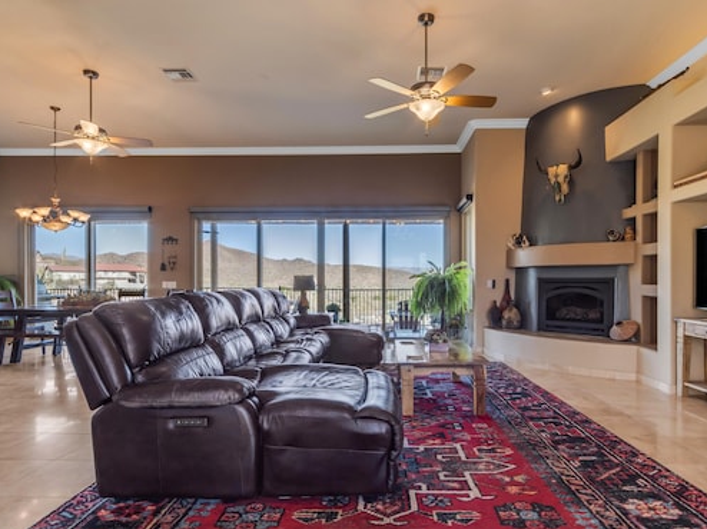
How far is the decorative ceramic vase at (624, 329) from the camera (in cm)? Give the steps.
Endpoints: (609, 330), (639, 330)
Physical span ≈ 33.2 cm
Apparent span = 639 − 609 = 30 px
Focal length ≈ 450 px
Depth = focal length × physical span / apparent span = 450 × 33.2 / 30 = 498.0 cm
